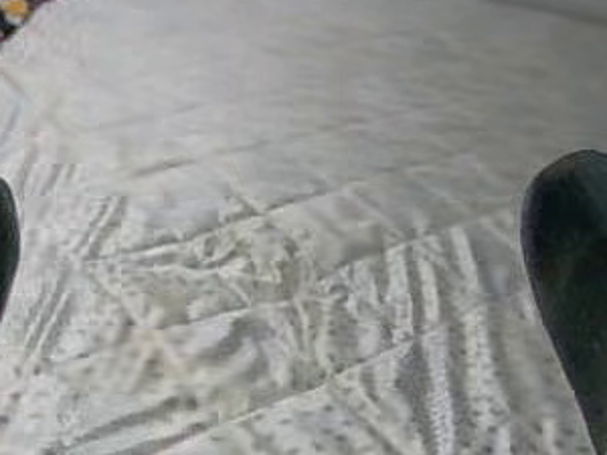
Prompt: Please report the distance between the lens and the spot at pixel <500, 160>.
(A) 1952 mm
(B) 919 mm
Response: (B)

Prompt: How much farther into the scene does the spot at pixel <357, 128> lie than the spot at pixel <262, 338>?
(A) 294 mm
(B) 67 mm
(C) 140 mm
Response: (A)

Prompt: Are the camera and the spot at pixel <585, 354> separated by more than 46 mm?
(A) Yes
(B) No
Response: (A)

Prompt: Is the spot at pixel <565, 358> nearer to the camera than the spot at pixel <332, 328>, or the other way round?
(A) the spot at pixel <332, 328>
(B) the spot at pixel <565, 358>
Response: (B)

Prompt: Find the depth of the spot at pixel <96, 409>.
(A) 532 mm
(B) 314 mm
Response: (A)

